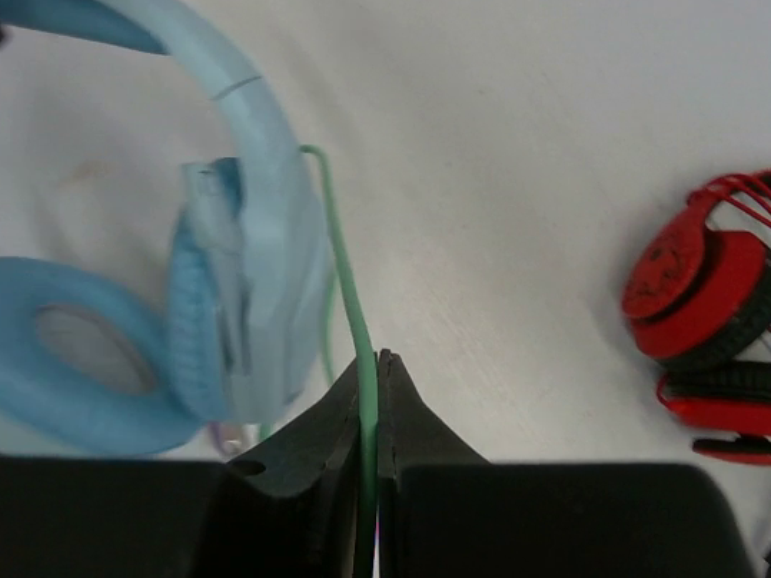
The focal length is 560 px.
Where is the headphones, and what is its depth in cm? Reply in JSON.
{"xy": [705, 289], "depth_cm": 28.5}
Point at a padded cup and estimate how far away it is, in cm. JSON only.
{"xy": [22, 379], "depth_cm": 22.4}
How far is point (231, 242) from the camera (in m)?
0.196
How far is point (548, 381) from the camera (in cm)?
35.5
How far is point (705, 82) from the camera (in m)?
0.370
